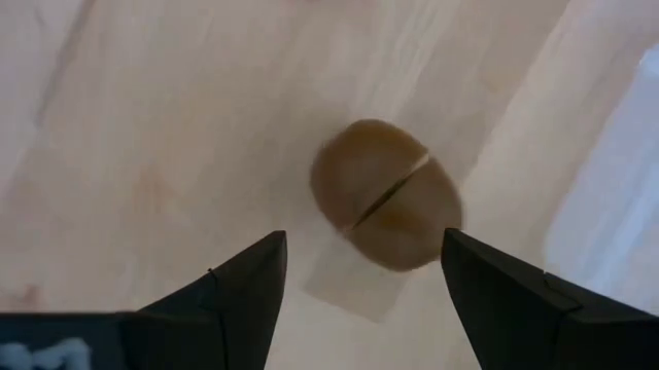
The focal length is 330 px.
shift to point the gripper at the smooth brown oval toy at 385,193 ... 0.5 inches right; 0.3 inches up
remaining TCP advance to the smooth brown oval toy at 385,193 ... 1.1 inches
